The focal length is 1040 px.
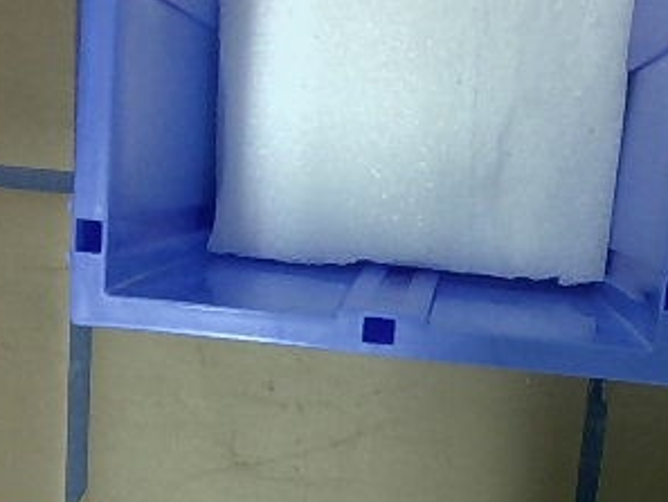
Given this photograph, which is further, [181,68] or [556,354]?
[181,68]

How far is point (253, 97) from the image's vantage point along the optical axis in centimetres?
44.0

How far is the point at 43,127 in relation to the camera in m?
0.483

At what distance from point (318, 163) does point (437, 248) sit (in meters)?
0.060

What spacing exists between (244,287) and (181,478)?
0.147 m

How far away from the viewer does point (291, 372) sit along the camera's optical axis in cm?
48.1

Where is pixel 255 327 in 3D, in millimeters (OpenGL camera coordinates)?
(-25, -25, -338)

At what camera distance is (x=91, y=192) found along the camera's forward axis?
34.2 centimetres

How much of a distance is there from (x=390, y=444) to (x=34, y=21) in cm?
24.2

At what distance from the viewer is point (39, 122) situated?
483mm

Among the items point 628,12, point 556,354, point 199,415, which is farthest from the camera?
point 199,415

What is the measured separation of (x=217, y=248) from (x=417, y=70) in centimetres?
11.1

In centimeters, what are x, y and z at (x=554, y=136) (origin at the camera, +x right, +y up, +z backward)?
(9.1, 4.7, -42.9)

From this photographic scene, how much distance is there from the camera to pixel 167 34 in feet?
1.268

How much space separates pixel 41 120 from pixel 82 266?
160 millimetres

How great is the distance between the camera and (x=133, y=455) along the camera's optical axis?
492mm

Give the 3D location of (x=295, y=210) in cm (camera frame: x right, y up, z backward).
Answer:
(-1.5, 1.6, -44.2)

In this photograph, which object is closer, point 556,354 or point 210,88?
point 556,354

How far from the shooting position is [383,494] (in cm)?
48.0

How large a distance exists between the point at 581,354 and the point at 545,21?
15.9cm

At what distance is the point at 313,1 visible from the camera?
1.425 feet

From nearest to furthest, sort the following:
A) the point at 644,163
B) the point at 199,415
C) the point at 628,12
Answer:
the point at 644,163 < the point at 628,12 < the point at 199,415
